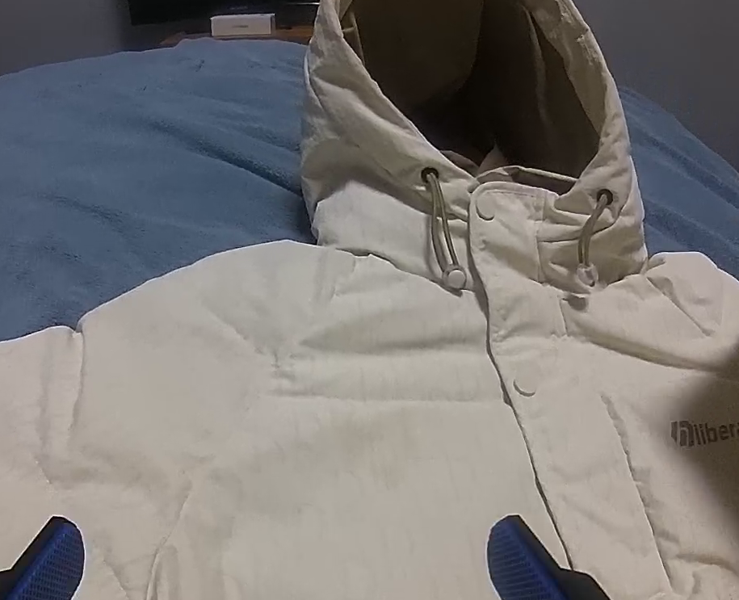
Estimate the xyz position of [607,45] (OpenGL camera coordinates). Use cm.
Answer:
(91.5, 97.8, -153.6)

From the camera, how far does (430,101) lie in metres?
0.409

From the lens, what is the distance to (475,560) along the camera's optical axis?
0.192 metres

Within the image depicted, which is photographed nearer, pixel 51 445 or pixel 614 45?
pixel 51 445

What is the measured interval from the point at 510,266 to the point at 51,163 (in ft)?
1.445

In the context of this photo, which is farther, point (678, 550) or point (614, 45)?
point (614, 45)

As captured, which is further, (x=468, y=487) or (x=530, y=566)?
(x=468, y=487)

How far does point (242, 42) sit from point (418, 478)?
84.2 centimetres

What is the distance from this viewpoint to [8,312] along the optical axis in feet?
0.884

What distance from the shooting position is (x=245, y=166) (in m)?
0.437

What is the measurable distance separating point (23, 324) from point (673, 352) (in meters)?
0.437

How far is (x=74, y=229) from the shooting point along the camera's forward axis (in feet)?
1.122

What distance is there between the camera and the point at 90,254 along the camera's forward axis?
1.052 feet

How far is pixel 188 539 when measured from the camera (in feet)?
0.563

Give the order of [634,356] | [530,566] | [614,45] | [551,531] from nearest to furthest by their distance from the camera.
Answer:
[530,566] → [551,531] → [634,356] → [614,45]

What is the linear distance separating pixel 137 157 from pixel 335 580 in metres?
0.418

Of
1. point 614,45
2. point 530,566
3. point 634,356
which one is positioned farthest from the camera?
point 614,45

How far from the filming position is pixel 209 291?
0.911ft

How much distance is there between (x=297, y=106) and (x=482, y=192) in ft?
1.006

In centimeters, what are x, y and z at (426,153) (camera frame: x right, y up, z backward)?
(3.9, 9.5, -31.3)

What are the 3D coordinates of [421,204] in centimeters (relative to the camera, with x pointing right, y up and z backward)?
(3.5, 6.3, -32.2)

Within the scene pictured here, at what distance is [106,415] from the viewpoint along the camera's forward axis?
205 millimetres
